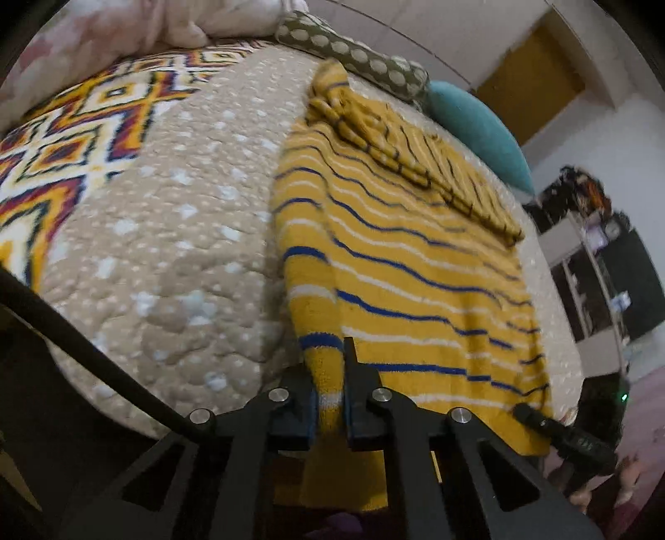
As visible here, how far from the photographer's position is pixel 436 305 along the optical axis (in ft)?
0.629

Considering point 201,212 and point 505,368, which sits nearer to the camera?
point 201,212

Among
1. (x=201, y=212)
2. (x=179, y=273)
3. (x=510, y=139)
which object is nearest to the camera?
(x=179, y=273)

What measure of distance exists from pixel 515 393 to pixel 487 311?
0.098 meters

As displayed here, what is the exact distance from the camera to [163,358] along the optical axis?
0.322ft

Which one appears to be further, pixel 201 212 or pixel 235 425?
pixel 201 212

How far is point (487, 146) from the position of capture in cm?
51.8

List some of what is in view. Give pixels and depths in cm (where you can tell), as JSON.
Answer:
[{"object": "teal cushion", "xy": [482, 128], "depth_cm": 49.2}, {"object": "blanket", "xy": [62, 137]}, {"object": "sweater", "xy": [408, 266], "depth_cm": 19.7}, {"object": "bedspread", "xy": [174, 233], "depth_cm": 12.0}, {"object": "olive polka-dot pillow", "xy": [358, 62], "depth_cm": 44.3}]

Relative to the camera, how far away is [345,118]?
241mm

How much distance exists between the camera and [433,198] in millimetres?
279

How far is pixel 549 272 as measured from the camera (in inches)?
20.06

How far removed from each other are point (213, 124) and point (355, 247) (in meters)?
0.173

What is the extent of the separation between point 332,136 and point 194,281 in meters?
0.207

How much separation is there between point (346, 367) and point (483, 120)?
714mm

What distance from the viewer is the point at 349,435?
6.6cm

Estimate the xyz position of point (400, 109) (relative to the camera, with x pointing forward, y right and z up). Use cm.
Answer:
(47.4, 16.0, 38.5)

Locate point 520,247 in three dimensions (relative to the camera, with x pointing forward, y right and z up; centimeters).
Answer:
(42.7, 40.1, 6.6)

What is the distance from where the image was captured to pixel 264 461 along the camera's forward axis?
5.1 cm
